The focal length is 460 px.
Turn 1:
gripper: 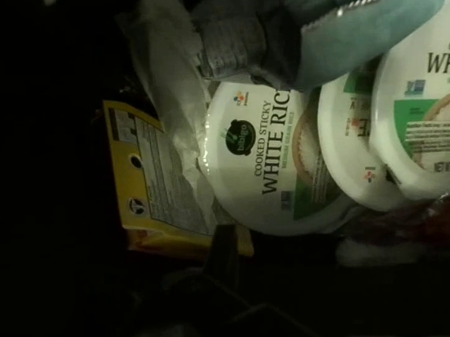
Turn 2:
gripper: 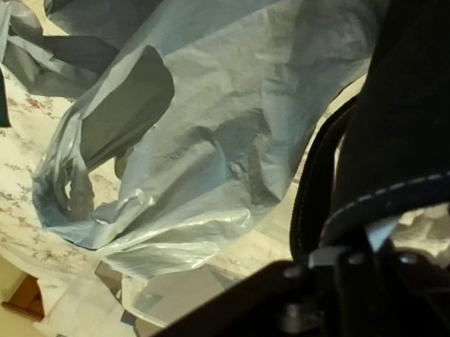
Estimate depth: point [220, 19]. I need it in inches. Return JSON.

{"value_in": 10.6}

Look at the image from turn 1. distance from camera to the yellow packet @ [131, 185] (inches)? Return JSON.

{"value_in": 9.6}

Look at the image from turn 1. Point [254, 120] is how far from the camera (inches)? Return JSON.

{"value_in": 11.8}

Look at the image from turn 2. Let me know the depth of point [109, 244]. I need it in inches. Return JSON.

{"value_in": 10.6}

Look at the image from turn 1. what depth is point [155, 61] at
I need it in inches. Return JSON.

{"value_in": 10.0}

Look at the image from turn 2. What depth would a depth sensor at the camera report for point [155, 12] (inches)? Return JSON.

{"value_in": 11.7}

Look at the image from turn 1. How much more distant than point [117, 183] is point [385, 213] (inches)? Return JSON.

{"value_in": 2.4}

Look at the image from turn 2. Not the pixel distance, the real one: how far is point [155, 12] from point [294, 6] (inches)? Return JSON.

{"value_in": 3.4}

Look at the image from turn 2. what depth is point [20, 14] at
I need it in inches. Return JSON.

{"value_in": 11.8}

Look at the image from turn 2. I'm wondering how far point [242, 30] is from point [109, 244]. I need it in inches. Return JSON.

{"value_in": 5.8}

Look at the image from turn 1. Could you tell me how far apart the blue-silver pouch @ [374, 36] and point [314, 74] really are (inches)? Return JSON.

{"value_in": 1.3}

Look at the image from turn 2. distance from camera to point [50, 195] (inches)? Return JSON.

{"value_in": 11.9}

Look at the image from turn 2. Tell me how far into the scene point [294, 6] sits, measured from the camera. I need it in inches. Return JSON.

{"value_in": 11.3}

